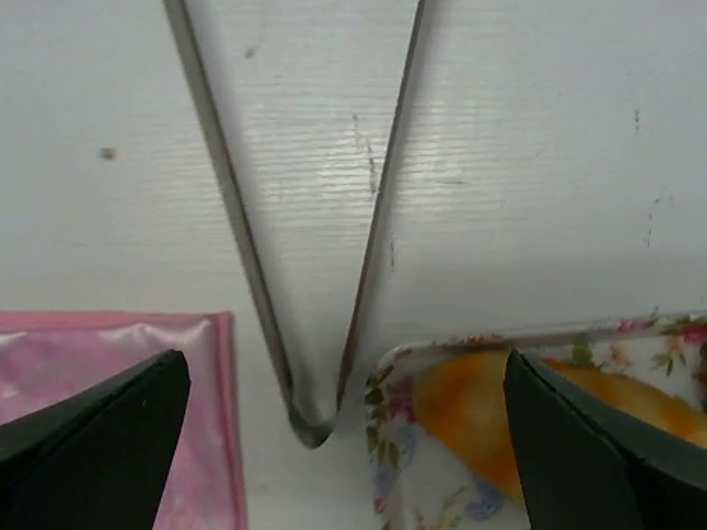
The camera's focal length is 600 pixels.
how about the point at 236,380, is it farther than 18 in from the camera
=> nope
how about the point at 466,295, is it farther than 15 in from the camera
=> nope
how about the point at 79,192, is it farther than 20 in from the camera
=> nope
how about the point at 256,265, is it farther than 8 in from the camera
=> yep
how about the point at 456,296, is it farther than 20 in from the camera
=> nope
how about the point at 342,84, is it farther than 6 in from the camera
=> yep
